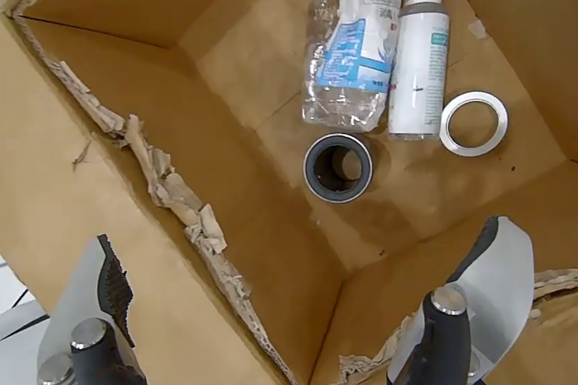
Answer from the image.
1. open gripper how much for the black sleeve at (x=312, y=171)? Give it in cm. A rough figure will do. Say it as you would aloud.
five centimetres
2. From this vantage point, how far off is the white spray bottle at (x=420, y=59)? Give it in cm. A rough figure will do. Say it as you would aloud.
twenty-three centimetres
